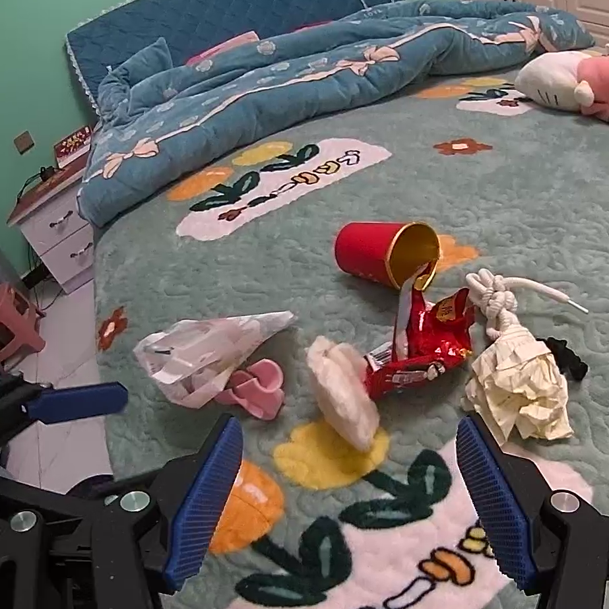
**Question:** If the white tissue wad and the crumpled yellow paper ball got mixed up and traded places, where would the white tissue wad sit relative to the crumpled yellow paper ball afterward, left or right?
**Answer:** right

**Question:** Sliding the camera sideways to centre the plush toy, which way should it move, right or left?
**Answer:** right

**Question:** Which of the red snack wrapper or the plush toy could a straight wire from the camera reach using the shorter length?
**Answer:** the red snack wrapper

**Question:** Scanning the photo bottom row first and moving up, which gets encountered earlier, the plush toy or the crumpled yellow paper ball?
**Answer:** the crumpled yellow paper ball

**Question:** If the arm slides the white tissue wad to the right in the image, does that move it away from or toward the plush toy?
**Answer:** toward

**Question:** Sorting objects by depth in ascending order, with depth measured from the camera, which comes first, the crumpled yellow paper ball or the plush toy?
**Answer:** the crumpled yellow paper ball

